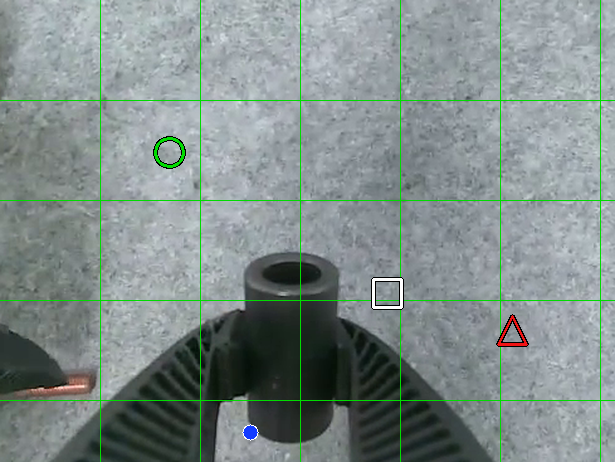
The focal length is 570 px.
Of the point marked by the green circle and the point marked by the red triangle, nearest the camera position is the point marked by the red triangle.
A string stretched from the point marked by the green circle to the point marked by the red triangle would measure 0.193 meters.
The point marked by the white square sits 0.271 meters from the camera.
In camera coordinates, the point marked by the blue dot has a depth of 0.265 meters.
